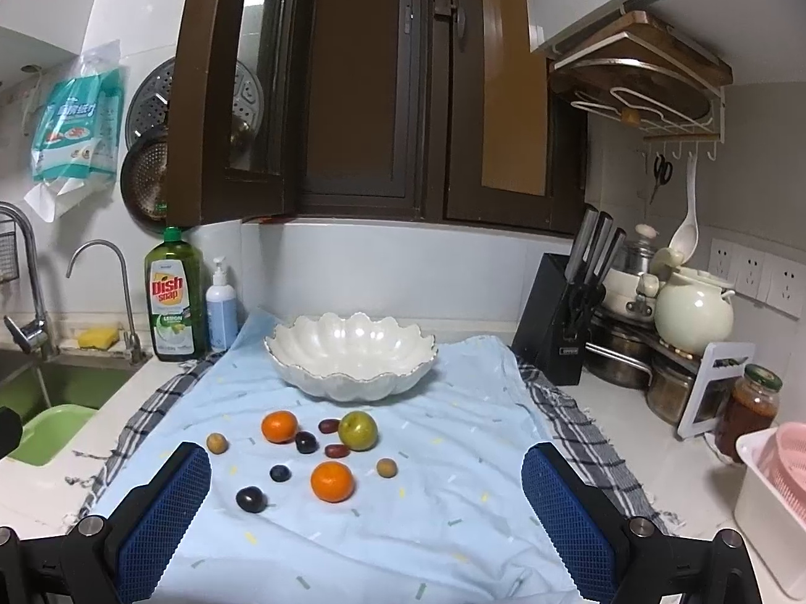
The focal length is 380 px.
Suppose this picture is shown in an ordinary, unmirrored preview. Does the dish soap bottle at [174, 289] appear on the right or left side of the green apple? Answer in JSON. -> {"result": "left"}
If the two objects switched spots, which would shift left in the camera's view, the dish soap bottle at [174, 289] or the green apple? Answer in JSON. -> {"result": "the green apple"}
